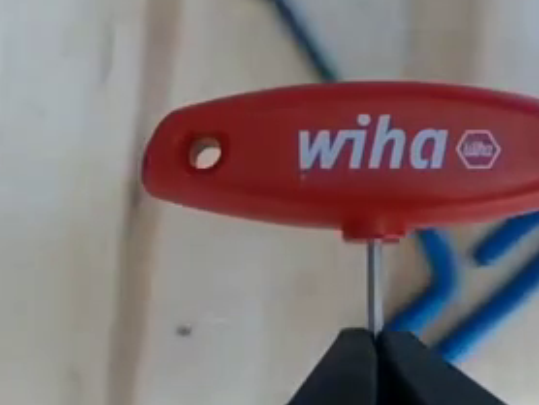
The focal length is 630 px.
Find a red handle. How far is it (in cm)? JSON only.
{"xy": [373, 159], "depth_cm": 9.9}
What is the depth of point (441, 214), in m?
0.101
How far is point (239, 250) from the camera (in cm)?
19.7
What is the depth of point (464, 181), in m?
0.099
